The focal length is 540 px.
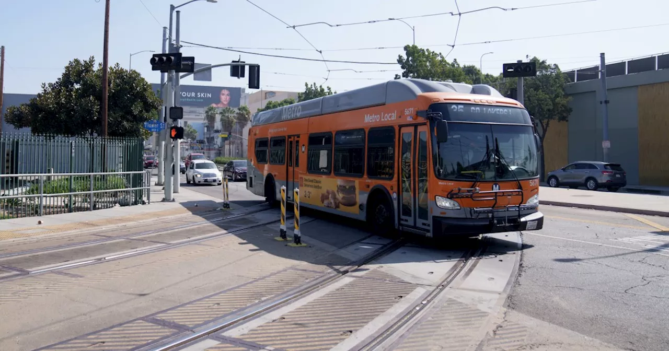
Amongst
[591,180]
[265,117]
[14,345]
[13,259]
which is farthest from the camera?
[591,180]

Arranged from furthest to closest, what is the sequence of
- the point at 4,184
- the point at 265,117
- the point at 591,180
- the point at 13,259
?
the point at 591,180 > the point at 265,117 > the point at 4,184 > the point at 13,259

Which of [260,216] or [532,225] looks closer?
[532,225]

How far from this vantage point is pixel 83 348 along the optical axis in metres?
5.27

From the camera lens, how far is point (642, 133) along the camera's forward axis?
116 ft

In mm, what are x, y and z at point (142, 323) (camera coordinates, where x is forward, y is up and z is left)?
(6082, -1671, 2160)

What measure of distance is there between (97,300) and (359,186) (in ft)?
23.2

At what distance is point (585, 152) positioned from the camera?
39.7 m

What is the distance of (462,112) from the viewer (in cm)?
1041

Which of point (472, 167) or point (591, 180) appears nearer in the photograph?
point (472, 167)

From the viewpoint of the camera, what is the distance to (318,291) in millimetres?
7609

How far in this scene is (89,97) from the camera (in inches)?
960

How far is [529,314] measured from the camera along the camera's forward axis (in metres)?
6.55

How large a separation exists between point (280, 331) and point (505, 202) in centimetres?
601

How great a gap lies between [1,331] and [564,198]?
824 inches

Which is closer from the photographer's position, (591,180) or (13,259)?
(13,259)

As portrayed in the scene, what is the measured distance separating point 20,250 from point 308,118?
8.23m

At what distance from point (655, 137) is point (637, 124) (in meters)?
1.53

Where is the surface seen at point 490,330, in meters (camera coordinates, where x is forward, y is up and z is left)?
(5.96, -1.71, -1.72)

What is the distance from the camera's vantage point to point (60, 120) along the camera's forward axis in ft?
80.8

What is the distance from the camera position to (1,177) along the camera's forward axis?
15.0m

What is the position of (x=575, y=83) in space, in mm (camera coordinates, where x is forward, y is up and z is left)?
(40375, 6868, -18020)

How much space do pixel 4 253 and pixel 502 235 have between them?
10477mm
